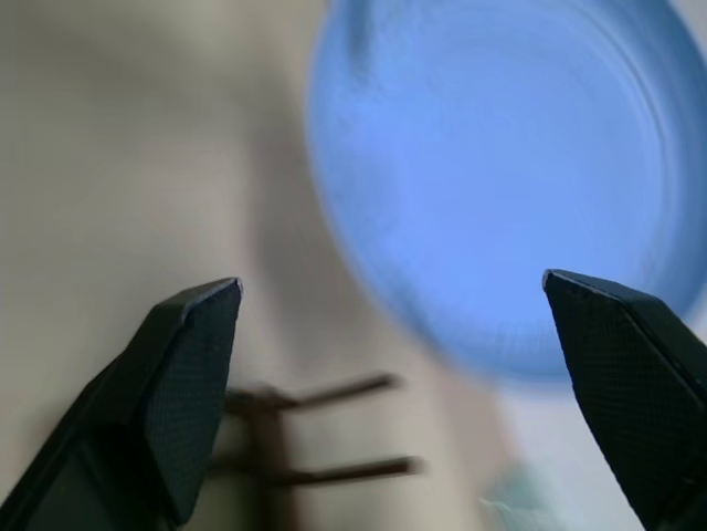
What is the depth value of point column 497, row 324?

17.7 centimeters from the camera.

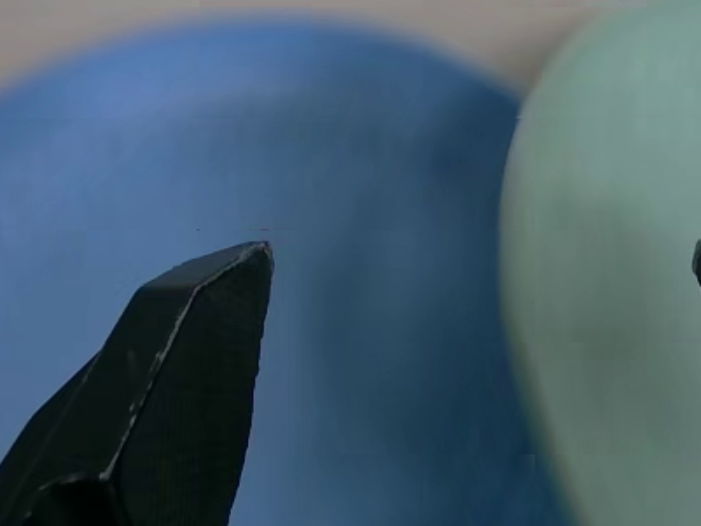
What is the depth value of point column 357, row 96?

19.8 centimeters from the camera.

